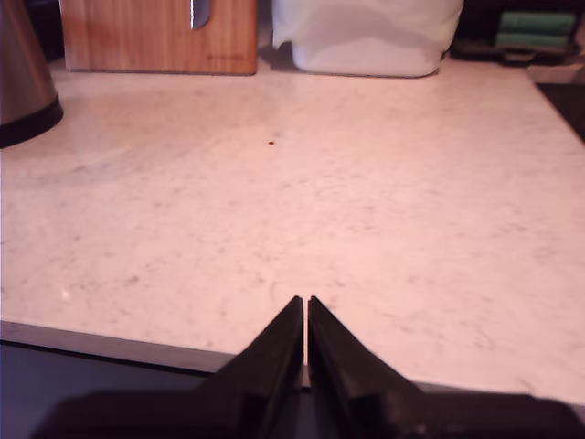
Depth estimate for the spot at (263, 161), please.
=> about 0.373 metres
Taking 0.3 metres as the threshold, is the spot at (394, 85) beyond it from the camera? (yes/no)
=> yes
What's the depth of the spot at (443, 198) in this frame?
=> about 0.314 metres
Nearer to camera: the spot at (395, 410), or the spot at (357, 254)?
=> the spot at (395, 410)
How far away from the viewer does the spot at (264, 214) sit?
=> about 0.302 metres
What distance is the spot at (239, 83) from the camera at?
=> about 0.562 metres
